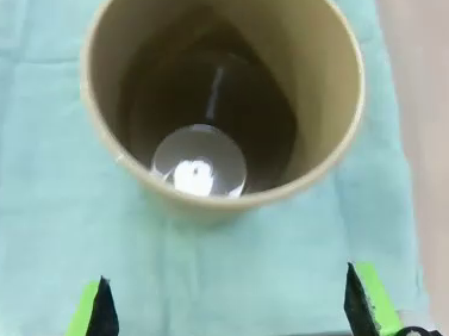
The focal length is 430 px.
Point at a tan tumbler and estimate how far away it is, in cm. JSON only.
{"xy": [222, 69], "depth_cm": 21.2}
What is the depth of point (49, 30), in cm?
29.7
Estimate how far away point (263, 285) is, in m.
0.257
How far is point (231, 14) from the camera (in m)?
0.168
